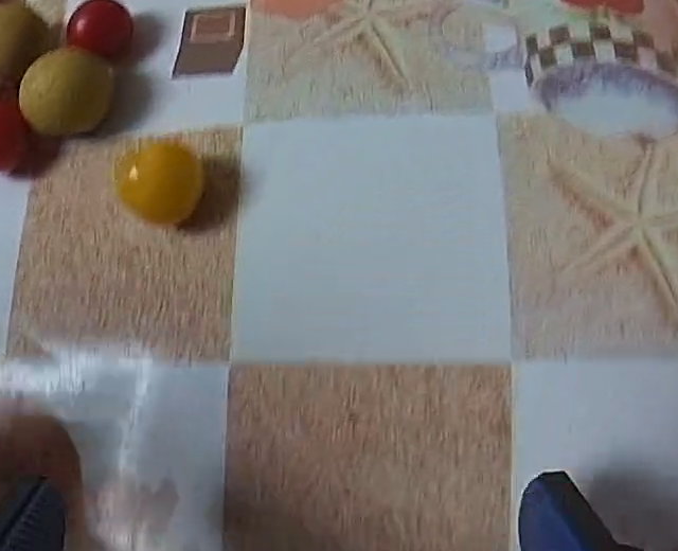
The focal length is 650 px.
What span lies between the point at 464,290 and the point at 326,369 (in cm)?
3.7

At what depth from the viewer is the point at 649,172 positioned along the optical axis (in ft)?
0.498

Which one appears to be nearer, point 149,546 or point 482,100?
point 149,546

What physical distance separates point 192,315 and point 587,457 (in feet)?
0.328

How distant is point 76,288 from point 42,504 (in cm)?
7.7

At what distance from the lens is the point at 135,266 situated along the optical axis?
163 mm

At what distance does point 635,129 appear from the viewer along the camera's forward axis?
15.5cm

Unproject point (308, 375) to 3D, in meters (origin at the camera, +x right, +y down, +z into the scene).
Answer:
(-0.007, 0.023, 0.150)

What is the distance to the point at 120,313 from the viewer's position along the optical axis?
16.0 cm

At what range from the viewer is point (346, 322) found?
5.98 inches

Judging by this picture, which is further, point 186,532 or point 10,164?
point 10,164

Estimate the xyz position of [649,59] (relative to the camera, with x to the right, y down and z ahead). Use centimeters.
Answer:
(8.7, -6.0, 16.0)

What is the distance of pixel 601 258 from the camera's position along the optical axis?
0.148 m

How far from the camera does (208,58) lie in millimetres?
178

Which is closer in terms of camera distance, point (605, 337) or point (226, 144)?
point (605, 337)

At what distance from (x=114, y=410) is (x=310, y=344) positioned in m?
0.052

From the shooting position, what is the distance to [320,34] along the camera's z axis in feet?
0.574

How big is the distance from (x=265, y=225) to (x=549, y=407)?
0.081 m

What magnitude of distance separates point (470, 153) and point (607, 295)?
48mm

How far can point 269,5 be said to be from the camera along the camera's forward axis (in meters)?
0.180

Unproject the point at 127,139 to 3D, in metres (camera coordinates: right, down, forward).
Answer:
(-0.059, -0.039, 0.175)
